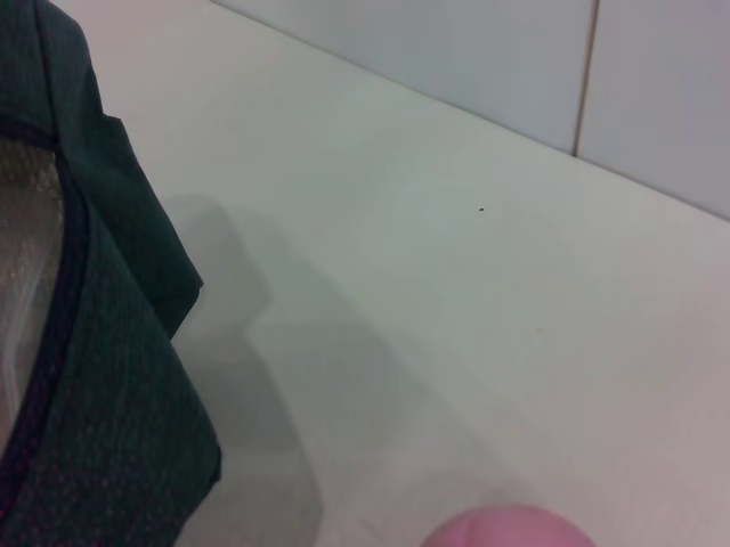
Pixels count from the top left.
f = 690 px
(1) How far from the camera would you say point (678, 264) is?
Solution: 331 millimeters
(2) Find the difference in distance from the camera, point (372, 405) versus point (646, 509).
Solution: 37 millimeters
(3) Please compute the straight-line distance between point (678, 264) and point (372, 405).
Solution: 164 millimeters
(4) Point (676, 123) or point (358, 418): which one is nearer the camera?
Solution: point (358, 418)
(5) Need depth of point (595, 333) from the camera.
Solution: 305 millimeters
